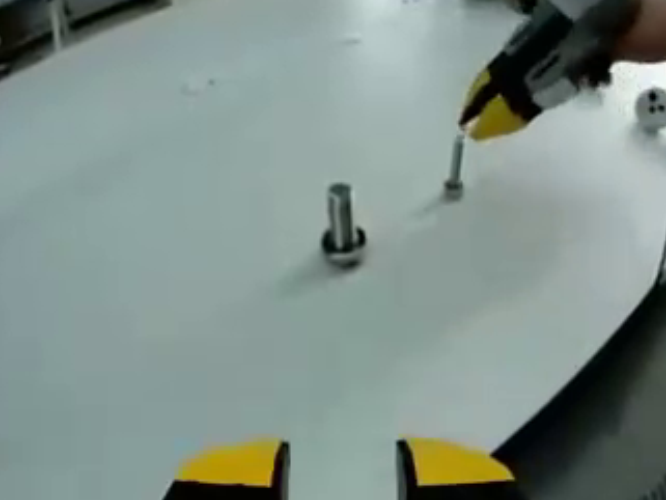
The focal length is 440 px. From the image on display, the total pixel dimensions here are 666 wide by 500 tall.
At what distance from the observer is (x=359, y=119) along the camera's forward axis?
49.9 centimetres

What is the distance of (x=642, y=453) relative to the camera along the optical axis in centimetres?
22.0

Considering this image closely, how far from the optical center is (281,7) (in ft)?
2.79

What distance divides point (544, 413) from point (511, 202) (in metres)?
0.20

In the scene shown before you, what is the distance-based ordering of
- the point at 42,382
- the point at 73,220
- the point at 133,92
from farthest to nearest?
the point at 133,92
the point at 73,220
the point at 42,382

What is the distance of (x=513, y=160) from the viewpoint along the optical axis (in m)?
0.43

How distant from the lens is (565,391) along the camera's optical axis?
265 mm

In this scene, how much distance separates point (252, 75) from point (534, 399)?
1.834ft

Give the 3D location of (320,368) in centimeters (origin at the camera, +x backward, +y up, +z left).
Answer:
(-29.4, -8.1, 0.8)

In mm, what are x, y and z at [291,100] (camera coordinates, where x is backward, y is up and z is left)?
(-544, 193, 54)

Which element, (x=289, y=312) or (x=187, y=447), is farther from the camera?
(x=289, y=312)

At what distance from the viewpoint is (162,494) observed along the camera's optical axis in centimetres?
23.6

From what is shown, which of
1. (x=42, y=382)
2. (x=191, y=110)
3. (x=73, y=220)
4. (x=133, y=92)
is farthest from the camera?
(x=133, y=92)

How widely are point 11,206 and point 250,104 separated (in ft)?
1.13

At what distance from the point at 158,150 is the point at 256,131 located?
0.12 m

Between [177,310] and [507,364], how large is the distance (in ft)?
0.83

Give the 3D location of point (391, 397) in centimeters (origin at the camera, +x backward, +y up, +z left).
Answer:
(-27.5, -9.6, -3.8)

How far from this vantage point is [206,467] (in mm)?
92

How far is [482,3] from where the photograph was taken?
829 millimetres

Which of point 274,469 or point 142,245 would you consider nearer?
point 274,469

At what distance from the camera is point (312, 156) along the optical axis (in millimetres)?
455

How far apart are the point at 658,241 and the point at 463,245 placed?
0.21 meters

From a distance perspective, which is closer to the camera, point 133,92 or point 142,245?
point 142,245
